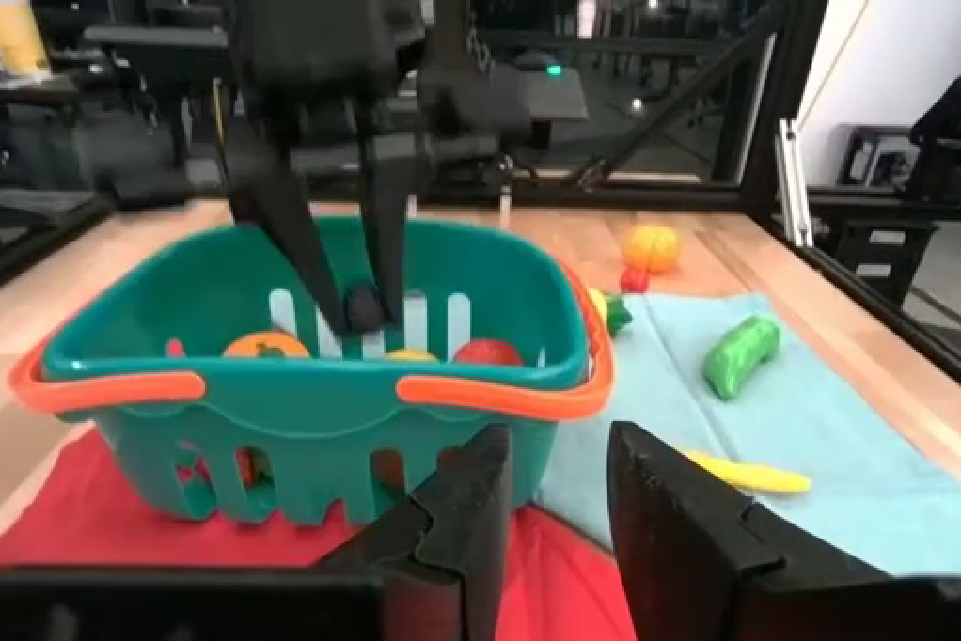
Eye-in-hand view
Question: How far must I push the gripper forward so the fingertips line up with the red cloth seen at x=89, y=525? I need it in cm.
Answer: 13.2 centimetres

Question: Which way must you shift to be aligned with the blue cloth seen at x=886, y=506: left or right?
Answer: Right

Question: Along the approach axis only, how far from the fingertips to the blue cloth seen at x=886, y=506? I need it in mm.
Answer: 167 millimetres

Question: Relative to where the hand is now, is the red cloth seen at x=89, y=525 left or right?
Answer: Left

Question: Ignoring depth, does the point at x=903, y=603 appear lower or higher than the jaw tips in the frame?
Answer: Lower

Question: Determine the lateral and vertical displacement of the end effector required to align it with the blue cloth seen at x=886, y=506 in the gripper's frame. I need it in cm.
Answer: Right: 18.5 centimetres and down: 12.8 centimetres

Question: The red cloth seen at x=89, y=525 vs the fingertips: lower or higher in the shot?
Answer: Lower

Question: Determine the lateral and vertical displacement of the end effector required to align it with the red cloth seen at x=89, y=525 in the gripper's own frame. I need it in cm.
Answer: Left: 20.0 centimetres and down: 11.5 centimetres

